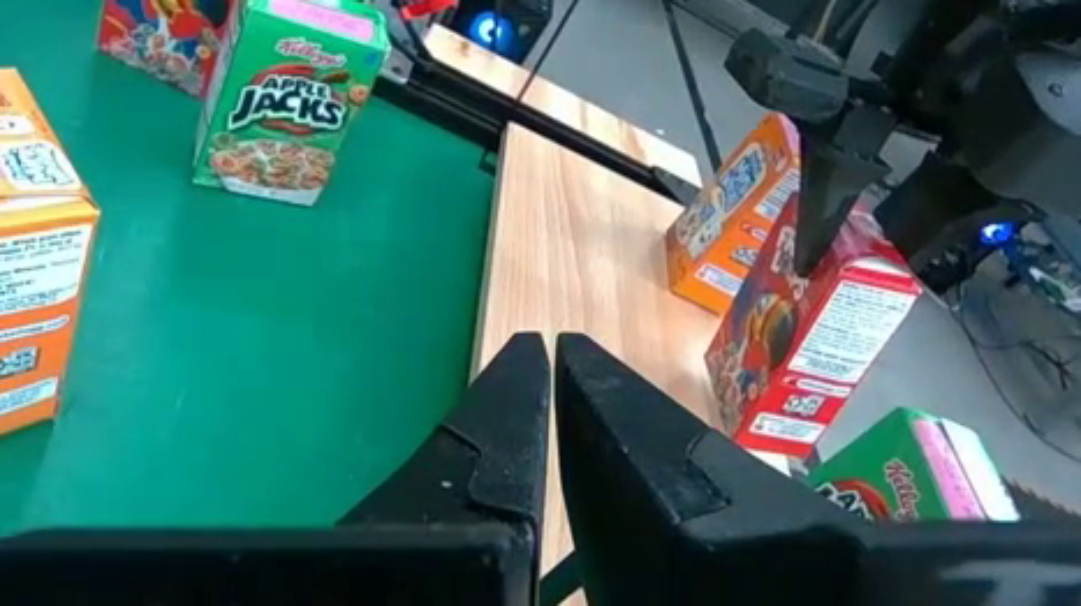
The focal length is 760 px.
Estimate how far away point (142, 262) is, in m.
0.377
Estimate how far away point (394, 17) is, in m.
0.614
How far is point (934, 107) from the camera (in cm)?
29.7
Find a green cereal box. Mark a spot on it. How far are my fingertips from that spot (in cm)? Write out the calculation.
Where the fingertips would meet: at (564, 375), depth ≈ 10.9 cm
Green cereal box: at (309, 42), depth ≈ 38.1 cm
Ahead = object depth - fingertip depth = 38.1 - 10.9 = 27.2 cm
Right of the fingertips ≈ -10.2 cm
Down from the fingertips ≈ -12.1 cm
Total distance = sqrt(ahead^2 + right^2 + down^2) = sqrt(27.2^2 + (-10.2)^2 + (-12.1)^2) = 31.5 cm
